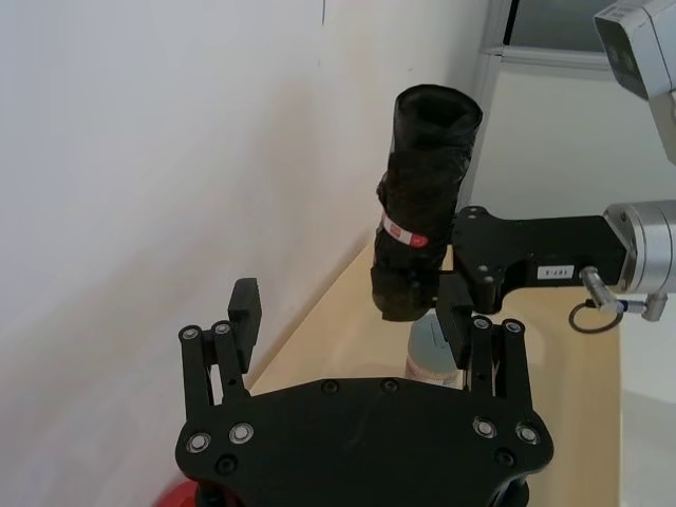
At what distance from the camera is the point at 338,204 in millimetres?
394

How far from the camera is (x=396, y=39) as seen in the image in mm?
410

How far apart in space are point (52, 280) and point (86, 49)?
0.087m

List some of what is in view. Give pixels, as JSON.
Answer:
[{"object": "small red-and-white label", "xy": [404, 233]}]

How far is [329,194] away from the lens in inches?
14.51

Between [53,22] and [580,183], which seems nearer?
[53,22]

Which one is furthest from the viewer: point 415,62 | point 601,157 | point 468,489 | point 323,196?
point 601,157

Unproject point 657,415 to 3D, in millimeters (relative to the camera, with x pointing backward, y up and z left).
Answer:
(-463, -189, -357)

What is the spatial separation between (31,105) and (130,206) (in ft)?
0.185

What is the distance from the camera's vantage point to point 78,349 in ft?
0.595

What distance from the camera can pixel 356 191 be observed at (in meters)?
0.426

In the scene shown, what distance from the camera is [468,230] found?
266 millimetres

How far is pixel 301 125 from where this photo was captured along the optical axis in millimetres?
293

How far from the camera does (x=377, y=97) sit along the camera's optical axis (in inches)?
16.11

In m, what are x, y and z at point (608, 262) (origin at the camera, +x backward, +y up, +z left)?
(-0.243, -0.009, -0.159)

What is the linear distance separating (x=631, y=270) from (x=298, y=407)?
0.753ft

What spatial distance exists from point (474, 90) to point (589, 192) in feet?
1.037

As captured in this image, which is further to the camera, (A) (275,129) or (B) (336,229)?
(B) (336,229)
